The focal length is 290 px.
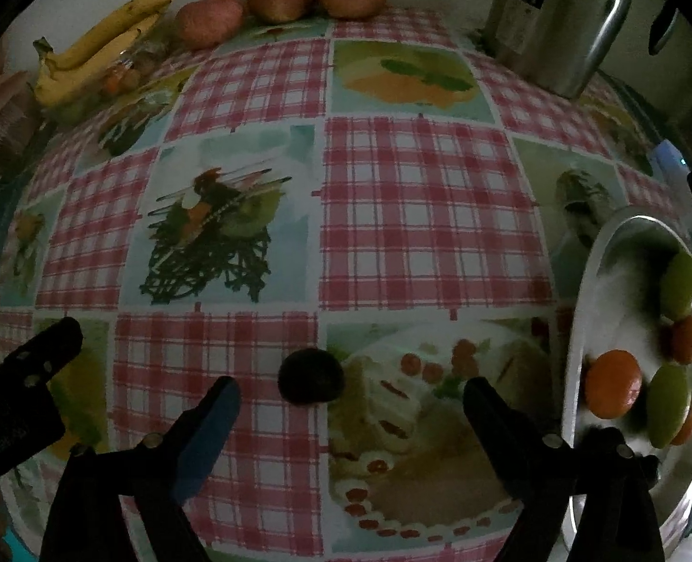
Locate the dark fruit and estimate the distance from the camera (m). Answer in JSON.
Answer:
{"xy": [311, 375], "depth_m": 0.105}

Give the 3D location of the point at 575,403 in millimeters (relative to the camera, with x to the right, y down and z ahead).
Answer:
(93, 48, 83)

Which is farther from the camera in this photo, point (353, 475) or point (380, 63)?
point (380, 63)

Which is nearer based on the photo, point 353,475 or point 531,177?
point 353,475

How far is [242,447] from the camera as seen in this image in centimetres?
11.3

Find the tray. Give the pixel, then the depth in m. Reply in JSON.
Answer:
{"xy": [585, 315], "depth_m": 0.094}

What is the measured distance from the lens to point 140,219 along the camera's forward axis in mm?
152

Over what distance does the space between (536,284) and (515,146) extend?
0.323 ft

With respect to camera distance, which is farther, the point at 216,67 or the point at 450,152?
the point at 216,67

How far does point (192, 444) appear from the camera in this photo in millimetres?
68

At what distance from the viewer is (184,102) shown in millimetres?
183

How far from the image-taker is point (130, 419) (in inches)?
4.56

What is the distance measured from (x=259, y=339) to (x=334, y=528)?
9.8 centimetres

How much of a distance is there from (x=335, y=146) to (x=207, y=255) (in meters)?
0.094

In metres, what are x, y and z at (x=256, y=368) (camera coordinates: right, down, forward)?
(-0.041, 0.039, 0.124)

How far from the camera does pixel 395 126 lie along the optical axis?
16.3 cm

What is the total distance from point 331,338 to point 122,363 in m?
0.122

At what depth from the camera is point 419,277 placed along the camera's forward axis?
13.5cm

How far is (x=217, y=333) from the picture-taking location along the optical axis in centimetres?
12.9
